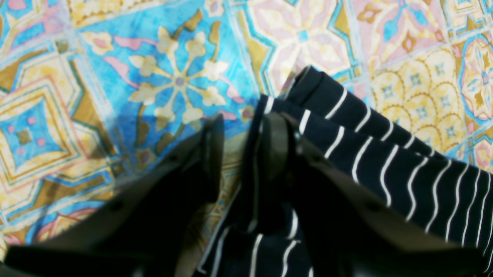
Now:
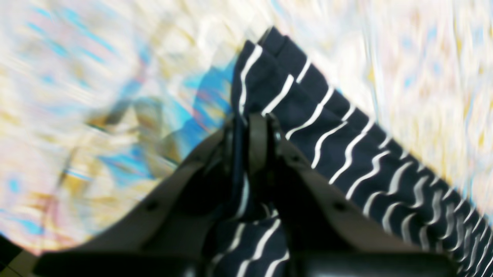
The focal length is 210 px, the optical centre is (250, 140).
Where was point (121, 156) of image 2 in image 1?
[12, 122]
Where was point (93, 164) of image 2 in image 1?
out of view
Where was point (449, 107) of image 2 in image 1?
[436, 52]
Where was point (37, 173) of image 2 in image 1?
out of view
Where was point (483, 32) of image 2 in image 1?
out of view
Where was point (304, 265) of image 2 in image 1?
on the gripper
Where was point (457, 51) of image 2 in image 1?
out of view
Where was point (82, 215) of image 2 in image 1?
out of view
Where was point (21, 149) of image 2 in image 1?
out of view
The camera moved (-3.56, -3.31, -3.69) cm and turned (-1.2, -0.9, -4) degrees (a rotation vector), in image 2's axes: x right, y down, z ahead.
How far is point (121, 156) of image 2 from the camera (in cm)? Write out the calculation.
Match in image 1: (12, 122)
Lens distortion: too large to triangulate
Estimated depth ~ 15.2 cm
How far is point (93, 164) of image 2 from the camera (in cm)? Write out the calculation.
Match in image 1: out of view, so can't triangulate
Estimated depth ~ 15.0 cm
